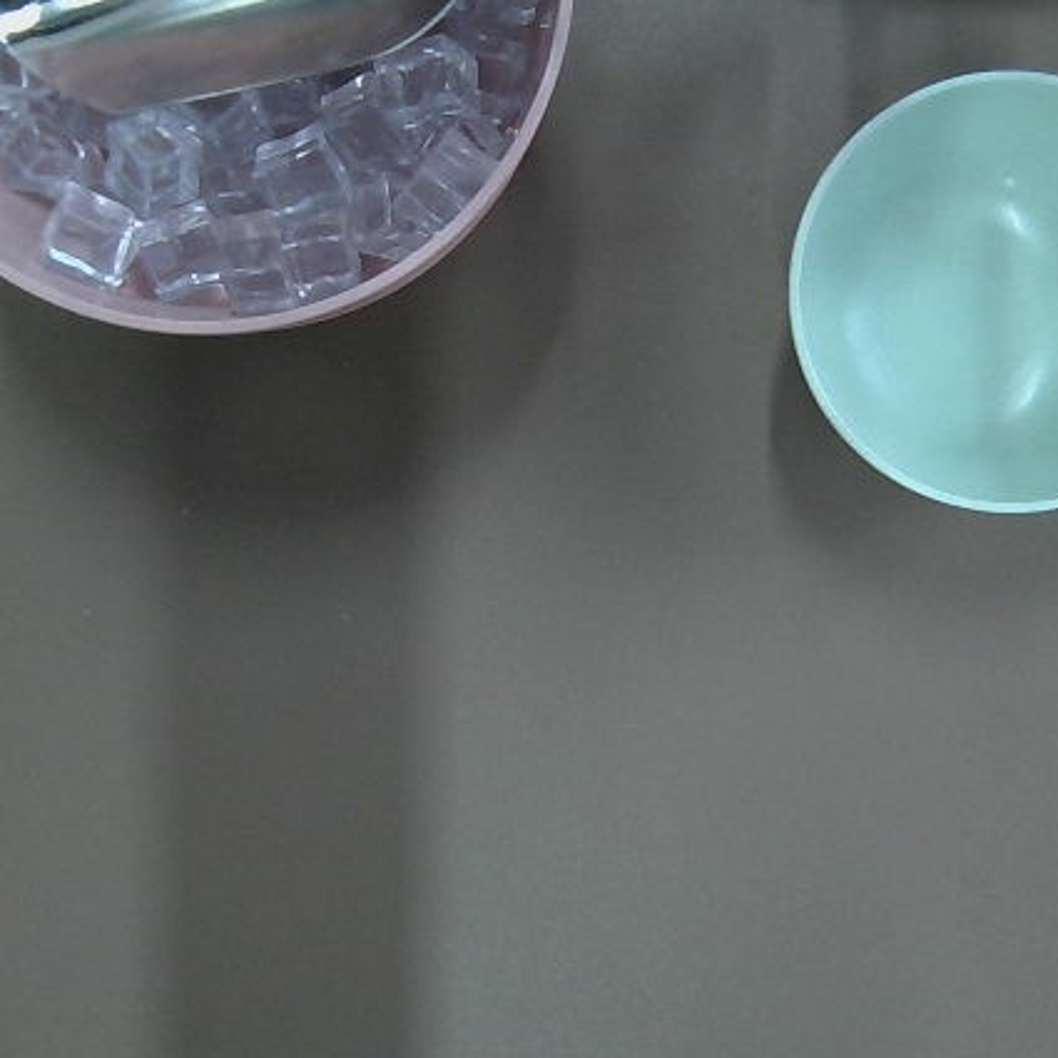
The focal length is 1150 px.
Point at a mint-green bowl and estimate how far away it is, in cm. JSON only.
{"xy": [1014, 282], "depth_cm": 40.3}
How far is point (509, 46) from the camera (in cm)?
33.9
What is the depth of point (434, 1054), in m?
0.402
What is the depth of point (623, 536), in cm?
40.6
